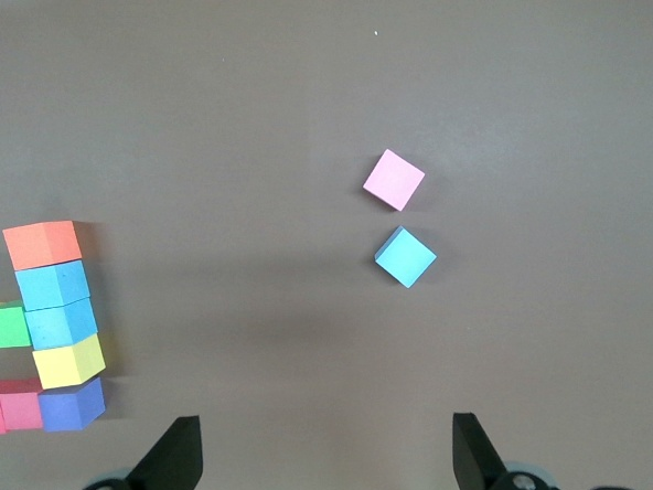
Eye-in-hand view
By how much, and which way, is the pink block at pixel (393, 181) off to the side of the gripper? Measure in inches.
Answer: right 2.6 inches
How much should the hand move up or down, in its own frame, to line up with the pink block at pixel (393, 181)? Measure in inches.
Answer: up 4.9 inches
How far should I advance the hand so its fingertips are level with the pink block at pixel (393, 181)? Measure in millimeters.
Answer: 427 millimeters
